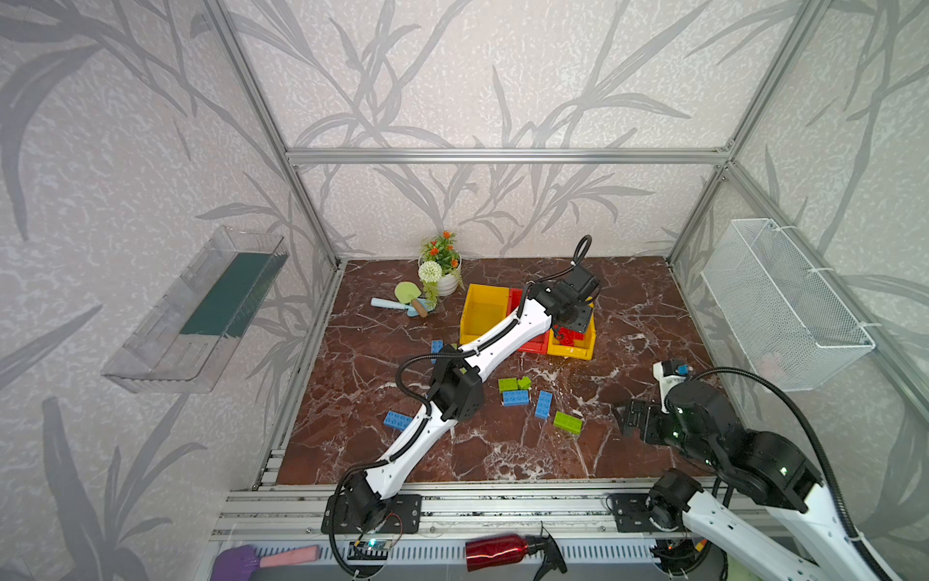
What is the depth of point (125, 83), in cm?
56.1
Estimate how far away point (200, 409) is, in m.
0.710
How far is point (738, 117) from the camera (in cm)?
90.6
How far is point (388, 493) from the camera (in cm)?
64.4
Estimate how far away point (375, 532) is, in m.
0.725
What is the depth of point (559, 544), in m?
0.709
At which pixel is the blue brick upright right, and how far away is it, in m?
(544, 402), 0.897 m
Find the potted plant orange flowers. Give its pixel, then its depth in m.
(440, 267), 1.010 m
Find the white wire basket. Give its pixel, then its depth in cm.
(805, 344), 61.7 cm
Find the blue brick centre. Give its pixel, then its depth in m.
(512, 398), 0.905 m
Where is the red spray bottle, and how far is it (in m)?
(519, 547), 0.681 m
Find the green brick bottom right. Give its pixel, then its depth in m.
(570, 424), 0.859 m
